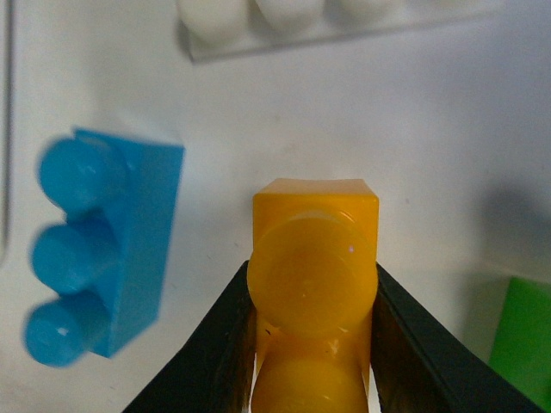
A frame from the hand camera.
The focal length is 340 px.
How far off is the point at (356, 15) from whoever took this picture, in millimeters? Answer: Somewhere near 142 mm.
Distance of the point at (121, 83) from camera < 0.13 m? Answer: No
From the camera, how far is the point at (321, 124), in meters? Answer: Depth: 0.159 m.
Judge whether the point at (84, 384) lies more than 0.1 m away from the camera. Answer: Yes
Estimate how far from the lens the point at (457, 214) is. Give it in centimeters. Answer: It's roughly 14.9 cm from the lens.
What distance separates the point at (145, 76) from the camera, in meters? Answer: I'd estimate 0.178 m.
